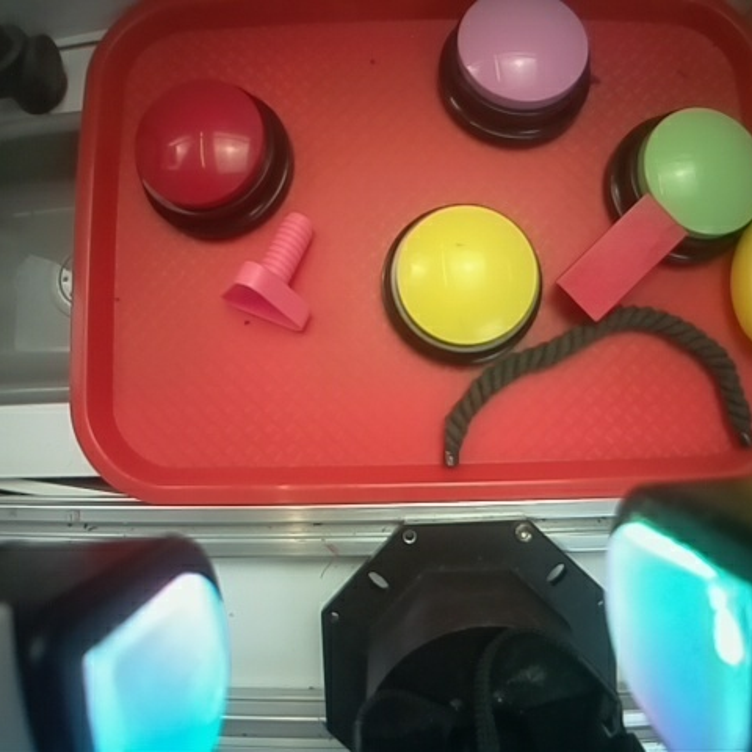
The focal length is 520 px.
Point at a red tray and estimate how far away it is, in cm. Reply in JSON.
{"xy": [116, 422], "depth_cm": 29.6}
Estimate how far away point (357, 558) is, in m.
0.293
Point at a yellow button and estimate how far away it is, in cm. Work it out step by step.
Position in the image: (464, 276)
Endpoints: (463, 206), (463, 362)
Size in pixels = 362 - 206 = 156 px
Actual size ≈ 8.3 cm
Distance from the camera = focal length * actual size / size in pixels = 520 * 8.3 / 156 = 27.7 cm
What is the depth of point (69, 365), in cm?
29.9
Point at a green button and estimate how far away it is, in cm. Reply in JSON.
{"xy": [702, 169], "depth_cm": 26.9}
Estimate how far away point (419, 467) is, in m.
0.296
